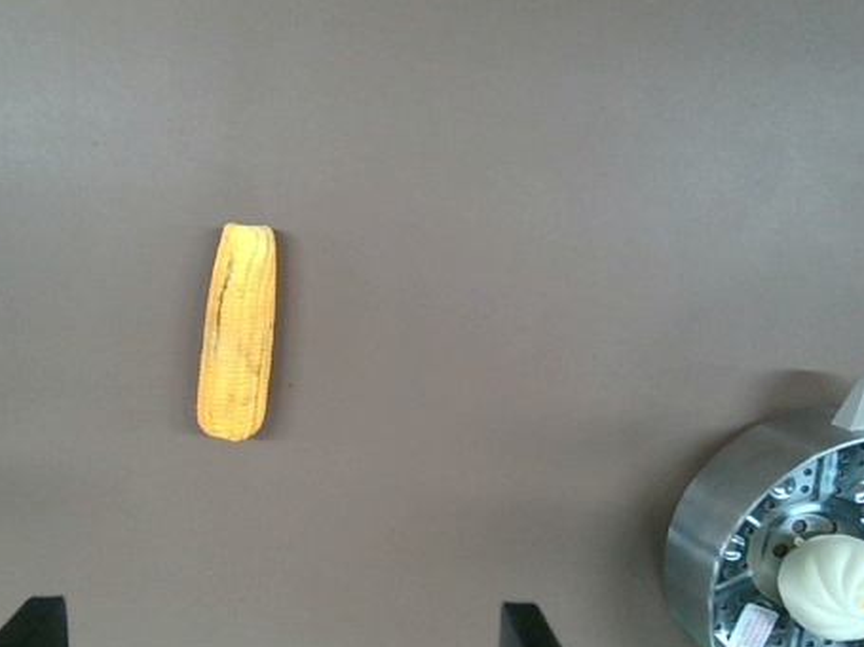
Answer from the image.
Q: Suppose the perforated steel steamer @ (x=855, y=473) gets carried past the yellow corn @ (x=240, y=321) to its far side. Would it go left or right across the image?
A: left
Q: Supposing the image were spun a quarter turn twice, would the perforated steel steamer @ (x=855, y=473) lie to the left or right of the yellow corn @ (x=240, y=321)?
A: left
Q: If you swept your eyes up from the bottom edge of the picture, which of the yellow corn @ (x=240, y=321) or the perforated steel steamer @ (x=855, y=473) would you come to first?
A: the perforated steel steamer
